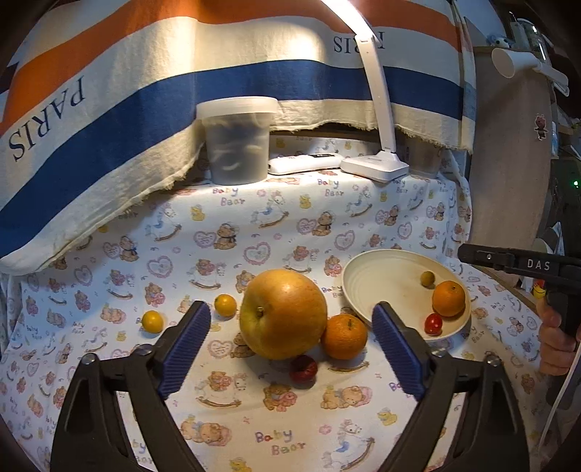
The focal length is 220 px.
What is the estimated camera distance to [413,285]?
0.30 metres

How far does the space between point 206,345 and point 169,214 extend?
154mm

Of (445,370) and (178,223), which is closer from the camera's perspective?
(445,370)

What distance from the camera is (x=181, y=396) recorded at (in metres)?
0.16

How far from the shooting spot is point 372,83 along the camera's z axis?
253 millimetres

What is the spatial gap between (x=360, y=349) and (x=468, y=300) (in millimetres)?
181

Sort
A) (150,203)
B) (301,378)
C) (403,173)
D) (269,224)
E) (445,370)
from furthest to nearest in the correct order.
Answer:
(403,173) > (269,224) > (150,203) > (301,378) > (445,370)

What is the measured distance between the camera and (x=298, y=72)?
0.24 m

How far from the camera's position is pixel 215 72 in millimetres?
235

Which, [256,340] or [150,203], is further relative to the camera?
[150,203]

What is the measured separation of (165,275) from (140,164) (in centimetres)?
14.8

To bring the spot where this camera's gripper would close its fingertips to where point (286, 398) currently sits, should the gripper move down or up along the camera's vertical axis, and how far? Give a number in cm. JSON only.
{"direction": "down", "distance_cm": 10.7}

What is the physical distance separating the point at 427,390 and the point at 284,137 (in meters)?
0.39

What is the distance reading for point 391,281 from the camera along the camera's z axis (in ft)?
1.01

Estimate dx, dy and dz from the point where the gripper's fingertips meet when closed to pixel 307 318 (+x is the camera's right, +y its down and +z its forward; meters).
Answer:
(0.015, 0.026, 0.040)

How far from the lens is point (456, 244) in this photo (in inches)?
16.39

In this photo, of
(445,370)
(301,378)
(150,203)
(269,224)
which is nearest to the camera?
(445,370)

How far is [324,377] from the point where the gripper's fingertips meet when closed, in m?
0.12

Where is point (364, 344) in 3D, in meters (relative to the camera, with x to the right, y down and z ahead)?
(0.075, 0.101, 0.195)

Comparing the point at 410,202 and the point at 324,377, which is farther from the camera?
the point at 410,202

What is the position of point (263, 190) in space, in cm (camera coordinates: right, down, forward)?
(-3.1, -6.2, 26.0)

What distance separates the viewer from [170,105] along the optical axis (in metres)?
0.17

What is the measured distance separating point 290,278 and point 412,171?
1.136ft

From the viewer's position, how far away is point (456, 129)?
259mm

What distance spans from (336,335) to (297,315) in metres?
0.06

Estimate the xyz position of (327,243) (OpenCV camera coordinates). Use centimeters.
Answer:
(5.5, 0.1, 32.2)

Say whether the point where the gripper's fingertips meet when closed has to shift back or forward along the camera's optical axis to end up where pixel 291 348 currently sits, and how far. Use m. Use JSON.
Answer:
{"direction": "forward", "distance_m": 0.039}
